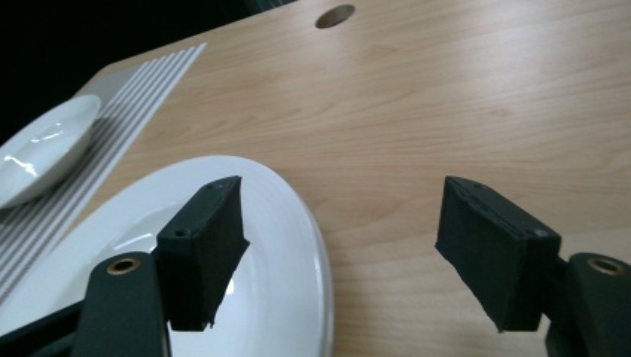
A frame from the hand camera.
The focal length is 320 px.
Prompt: If you measured from the camera, would point column 173, row 283 or point column 332, row 152 be closer?
Response: point column 173, row 283

Prompt: If you measured from the camera, would point column 435, row 185 or point column 546, row 281 be closer?
Response: point column 546, row 281

Prompt: If you measured from the camera, would point column 395, row 262 or point column 465, row 91 be closer?
Response: point column 395, row 262

Prompt: distance camera point column 374, row 327
[millimetres] No need to be exact. Just the number.
Response: 154

Prompt: How far does point column 395, row 262 sit from point column 546, row 281 (millimetres)? No need to be exact. Just the number.
Response: 103

